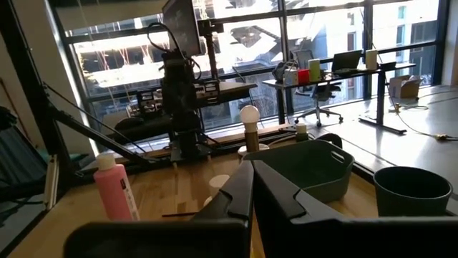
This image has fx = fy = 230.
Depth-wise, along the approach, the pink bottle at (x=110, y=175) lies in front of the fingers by 0.241 m.
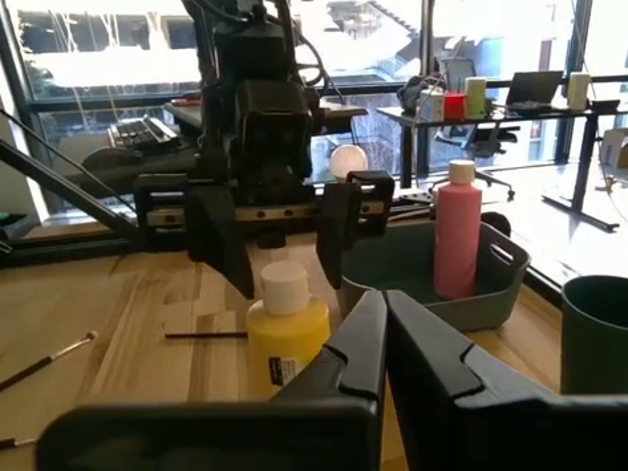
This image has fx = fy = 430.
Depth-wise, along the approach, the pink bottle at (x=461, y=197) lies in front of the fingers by 0.357 m.
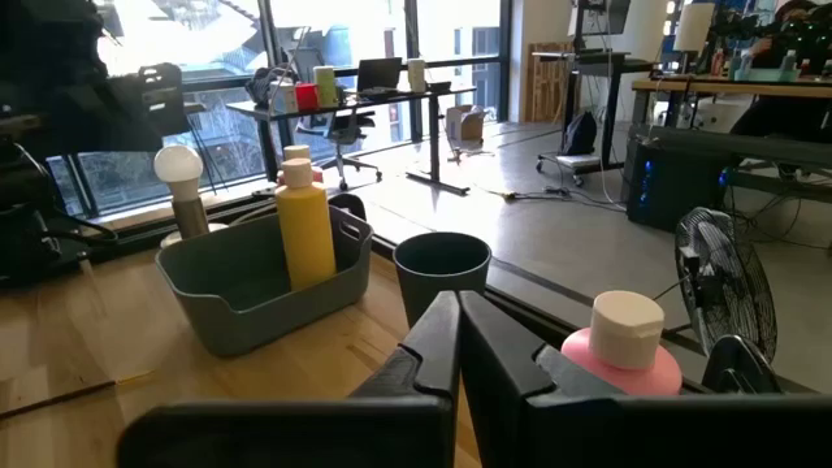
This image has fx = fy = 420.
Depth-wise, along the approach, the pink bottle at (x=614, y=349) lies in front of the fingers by 0.048 m.
